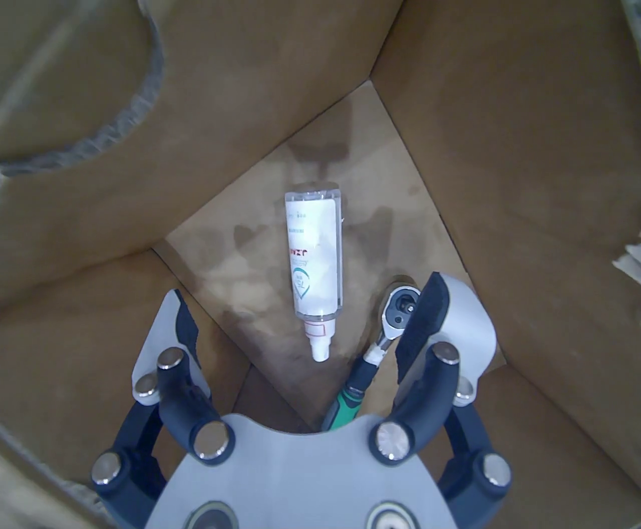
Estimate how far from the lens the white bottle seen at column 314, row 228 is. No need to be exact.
168 millimetres.
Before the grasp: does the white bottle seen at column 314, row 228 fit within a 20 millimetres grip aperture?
No.
